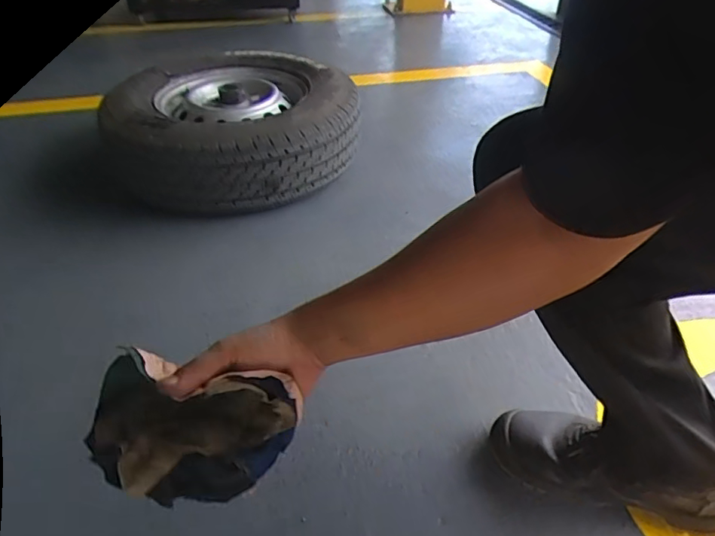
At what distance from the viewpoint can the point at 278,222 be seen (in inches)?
46.10

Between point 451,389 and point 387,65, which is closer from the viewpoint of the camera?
point 451,389

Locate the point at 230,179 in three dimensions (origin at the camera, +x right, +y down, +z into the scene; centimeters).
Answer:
(-27.4, -19.1, 111.3)

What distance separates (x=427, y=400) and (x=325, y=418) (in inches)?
6.72

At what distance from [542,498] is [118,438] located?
1.737ft

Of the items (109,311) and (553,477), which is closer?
(553,477)

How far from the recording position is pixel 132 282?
3.547ft

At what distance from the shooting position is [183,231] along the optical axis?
3.793 feet

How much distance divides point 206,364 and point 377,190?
3.057 ft

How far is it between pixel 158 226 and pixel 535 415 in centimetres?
87.7

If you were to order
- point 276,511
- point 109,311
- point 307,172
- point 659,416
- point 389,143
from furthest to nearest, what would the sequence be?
point 389,143, point 307,172, point 109,311, point 276,511, point 659,416

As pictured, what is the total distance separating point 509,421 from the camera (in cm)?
71.4

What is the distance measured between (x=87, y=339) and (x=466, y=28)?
78.22 inches

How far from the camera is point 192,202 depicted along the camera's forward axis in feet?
3.78

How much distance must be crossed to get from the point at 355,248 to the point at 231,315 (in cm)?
32.6

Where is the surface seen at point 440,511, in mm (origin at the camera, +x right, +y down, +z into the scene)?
(106, 312, 659)

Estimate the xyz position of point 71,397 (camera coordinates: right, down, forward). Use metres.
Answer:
(-0.570, 0.260, 1.028)

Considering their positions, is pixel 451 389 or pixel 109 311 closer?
pixel 451 389

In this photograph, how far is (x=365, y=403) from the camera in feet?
2.67

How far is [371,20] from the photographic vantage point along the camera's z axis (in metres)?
2.59

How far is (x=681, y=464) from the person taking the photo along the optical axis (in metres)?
0.57

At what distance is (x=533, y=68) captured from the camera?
1.91 meters

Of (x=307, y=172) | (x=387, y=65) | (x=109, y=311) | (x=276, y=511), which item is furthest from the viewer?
(x=387, y=65)
